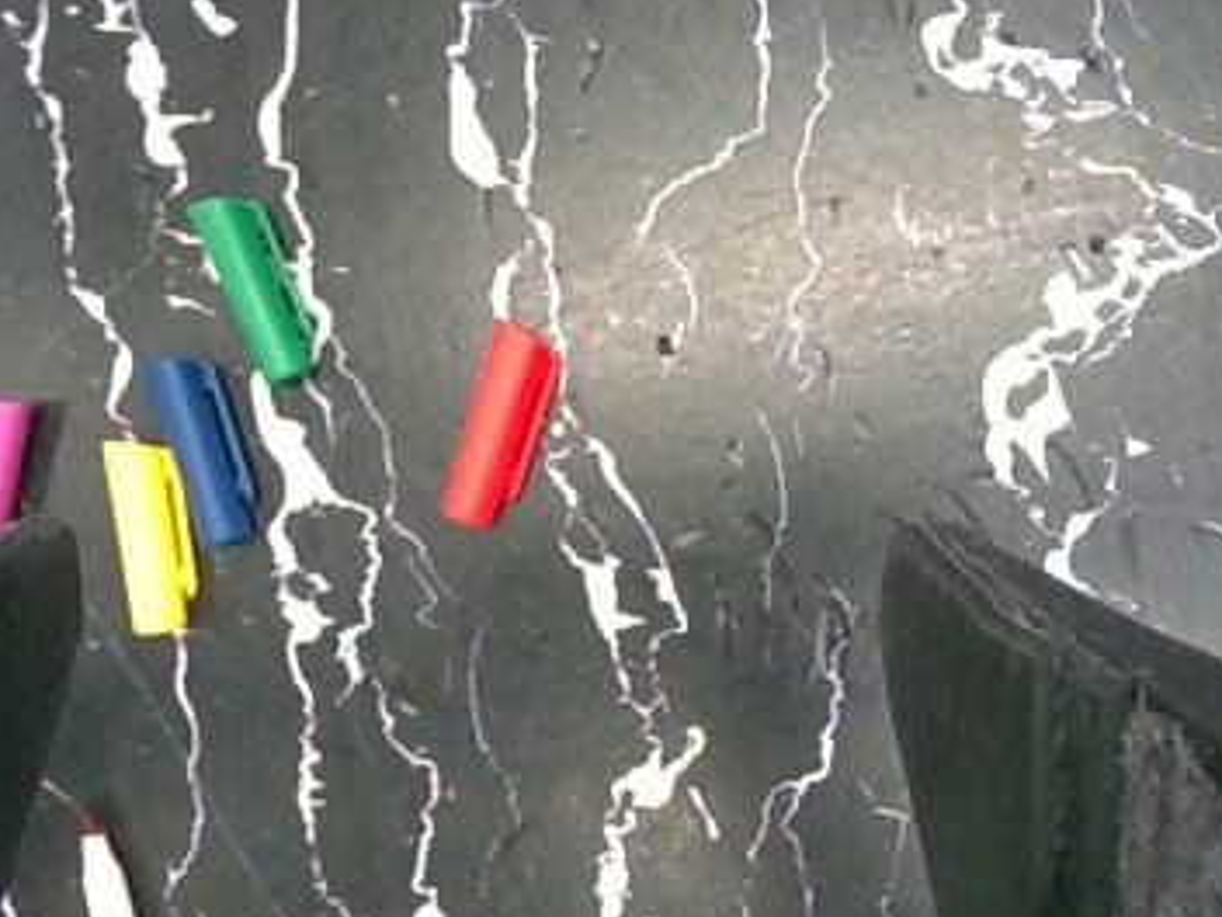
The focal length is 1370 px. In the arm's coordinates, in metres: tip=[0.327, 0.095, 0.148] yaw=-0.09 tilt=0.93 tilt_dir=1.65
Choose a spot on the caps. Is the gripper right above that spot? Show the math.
Caps: pixel (498, 425)
Spot straight below the gripper: (635, 492)
Offset right in the image ≈ -0.026 m
Offset up in the image ≈ 0.014 m
Image right, in the arm's axes = (cos(yaw), sin(yaw)) = (cos(-0.09), sin(-0.09)) = (0.996, -0.090)
Image up, in the arm's axes = (-sin(yaw), cos(yaw)) = (0.090, 0.996)
Move = offset right × image right + offset up × image up = -0.026 × (0.996, -0.090) + 0.014 × (0.090, 0.996) = (-0.025, 0.016) m
New position = tip + move = (0.327, 0.095) + (-0.025, 0.016) = (0.302, 0.111) m
Distance to move = √((-0.025)² + 0.016²) = 0.030 m
Lined up (within 0.02 m)? 0.030 ≥ 0.02, so no
